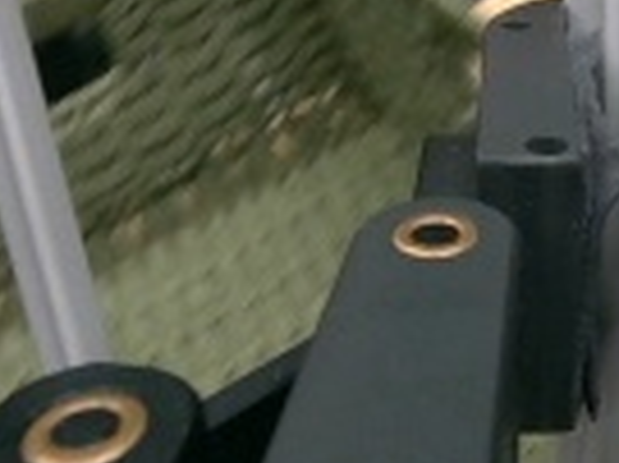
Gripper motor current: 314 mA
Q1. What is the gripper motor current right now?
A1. The gripper motor current is 314 mA.

Q2. Of the spot at 566,121 and the point at 149,34, which sits deeper in the scene?
A2. the point at 149,34

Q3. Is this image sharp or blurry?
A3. The image is blurry, with soft edges and little fine detail.

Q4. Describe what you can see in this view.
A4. Dark grey mechanical parts fill the lower and right side of the view, two of them with copper-coloured rings around holes. A pale grey bar runs along the left side. Behind them is a green textured material.

Q5. Are the camera and the spot at 607,25 separated by more than 0.05 m?
A5. yes

Q6. Find the depth of the spot at 240,80.
A6. approx. 0.446 m

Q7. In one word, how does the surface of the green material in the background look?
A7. Woven

